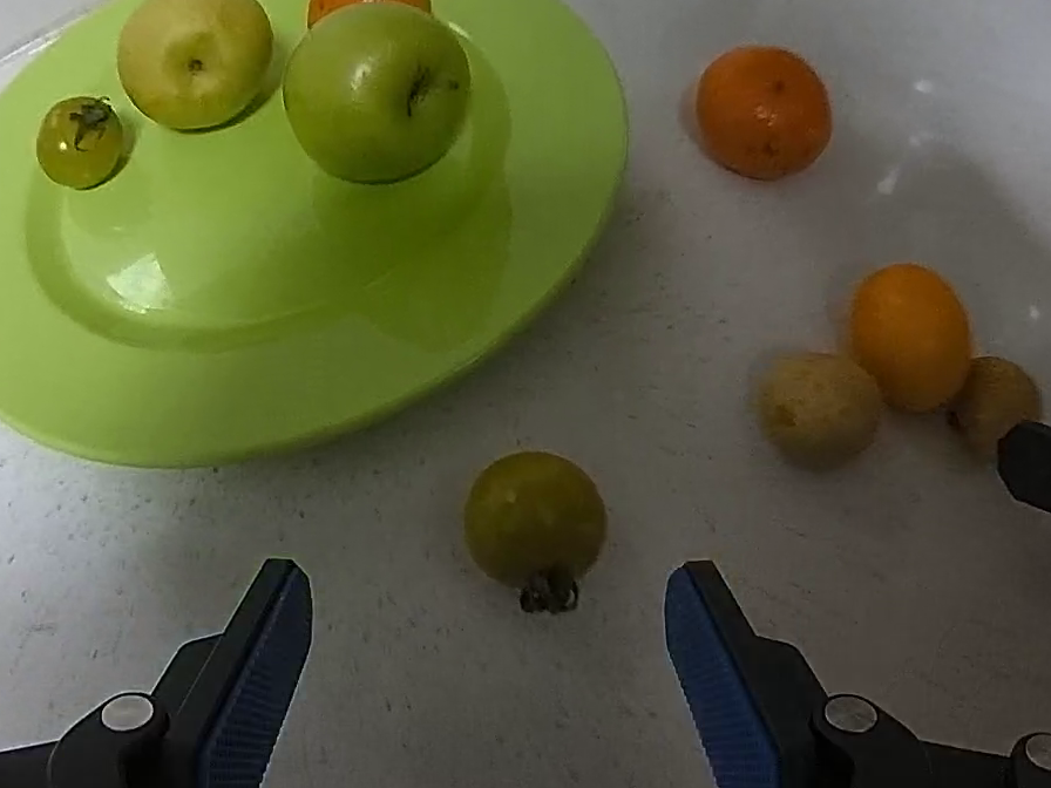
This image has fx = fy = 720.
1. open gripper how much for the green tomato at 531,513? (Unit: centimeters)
2.8 cm
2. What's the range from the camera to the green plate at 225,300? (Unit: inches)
7.1 in
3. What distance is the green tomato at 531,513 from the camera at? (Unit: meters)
0.136 m
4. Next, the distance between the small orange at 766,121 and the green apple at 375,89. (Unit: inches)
4.2 in
